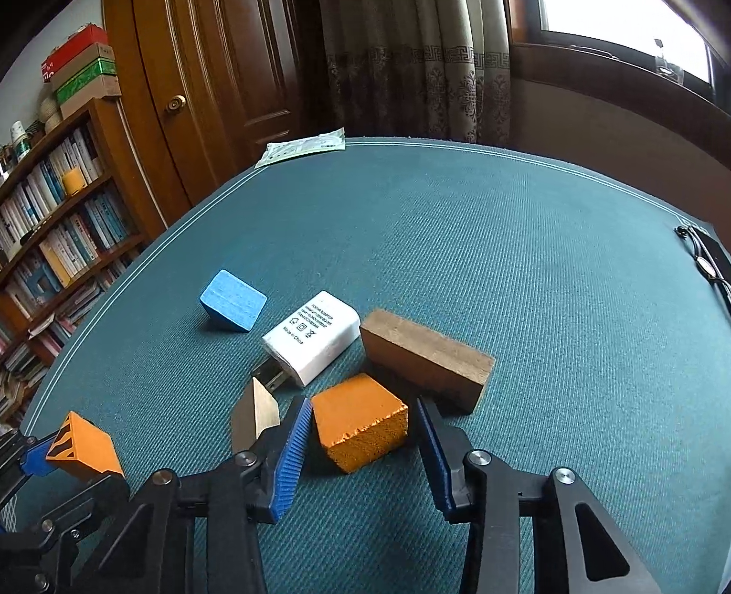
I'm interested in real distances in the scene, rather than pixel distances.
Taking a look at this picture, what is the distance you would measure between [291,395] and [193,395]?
0.212ft

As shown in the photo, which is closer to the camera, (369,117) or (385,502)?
(385,502)

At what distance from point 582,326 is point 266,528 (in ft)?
0.644

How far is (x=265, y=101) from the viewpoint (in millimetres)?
873

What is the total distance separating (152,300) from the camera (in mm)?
219

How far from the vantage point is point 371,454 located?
0.344 ft

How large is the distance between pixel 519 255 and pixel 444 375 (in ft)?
0.414

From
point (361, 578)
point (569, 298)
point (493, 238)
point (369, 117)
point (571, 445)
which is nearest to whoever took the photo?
point (361, 578)

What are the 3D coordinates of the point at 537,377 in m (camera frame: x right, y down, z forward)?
(0.086, 0.038, 0.124)

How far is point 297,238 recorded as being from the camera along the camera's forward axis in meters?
0.240

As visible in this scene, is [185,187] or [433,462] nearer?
[433,462]

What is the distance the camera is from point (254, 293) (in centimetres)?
18.5

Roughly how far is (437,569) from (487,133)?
0.871m

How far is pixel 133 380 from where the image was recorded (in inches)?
6.15

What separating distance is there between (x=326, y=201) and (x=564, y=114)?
655 mm

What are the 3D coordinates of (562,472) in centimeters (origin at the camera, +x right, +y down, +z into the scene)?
(5.7, 4.8, 5.9)

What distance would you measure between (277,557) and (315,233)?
226 millimetres

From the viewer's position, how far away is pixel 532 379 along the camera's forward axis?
0.124 metres

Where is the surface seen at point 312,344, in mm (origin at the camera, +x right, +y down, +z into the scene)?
(-24, 22, 133)

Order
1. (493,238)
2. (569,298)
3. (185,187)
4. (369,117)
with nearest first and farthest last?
(569,298), (493,238), (369,117), (185,187)

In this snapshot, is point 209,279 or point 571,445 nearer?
point 571,445

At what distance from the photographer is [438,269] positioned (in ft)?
0.620

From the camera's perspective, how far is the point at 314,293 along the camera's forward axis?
188 mm
